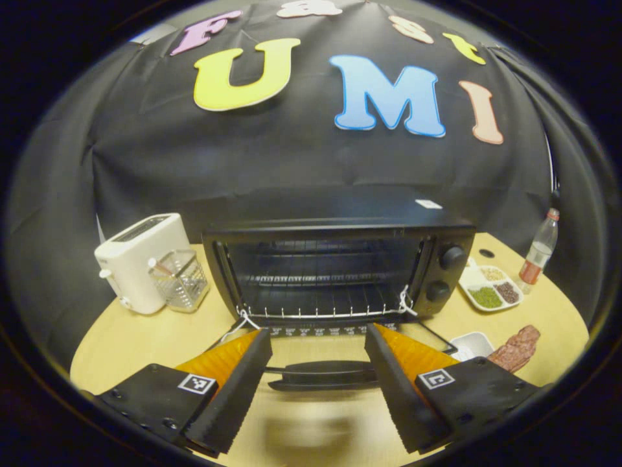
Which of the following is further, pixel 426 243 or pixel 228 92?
pixel 228 92

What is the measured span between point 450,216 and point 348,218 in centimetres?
14.6

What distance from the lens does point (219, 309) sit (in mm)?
342

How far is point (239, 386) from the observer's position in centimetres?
6.7

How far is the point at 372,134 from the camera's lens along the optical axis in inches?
18.58

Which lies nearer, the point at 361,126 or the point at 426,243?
the point at 426,243

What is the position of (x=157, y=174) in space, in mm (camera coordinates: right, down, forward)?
(-480, -214, 492)

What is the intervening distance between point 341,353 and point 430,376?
22.0 centimetres

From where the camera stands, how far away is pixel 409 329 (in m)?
0.266

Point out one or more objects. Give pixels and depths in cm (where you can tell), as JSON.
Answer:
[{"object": "white tray", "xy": [470, 342], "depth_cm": 19.3}, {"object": "meat", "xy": [515, 349]}, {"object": "wooden table", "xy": [129, 337]}, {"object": "electric oven", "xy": [337, 269]}]

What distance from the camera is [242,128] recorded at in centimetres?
45.8

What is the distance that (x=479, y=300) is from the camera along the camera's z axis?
0.281 metres

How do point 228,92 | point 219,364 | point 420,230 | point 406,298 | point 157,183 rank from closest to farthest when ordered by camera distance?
point 219,364 → point 420,230 → point 406,298 → point 228,92 → point 157,183

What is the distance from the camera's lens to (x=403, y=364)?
79 millimetres

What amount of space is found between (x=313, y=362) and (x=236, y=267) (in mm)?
184

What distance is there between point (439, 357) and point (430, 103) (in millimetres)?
687

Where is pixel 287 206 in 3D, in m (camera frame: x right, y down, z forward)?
(-0.034, -0.044, 0.296)

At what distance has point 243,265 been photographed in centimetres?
30.6
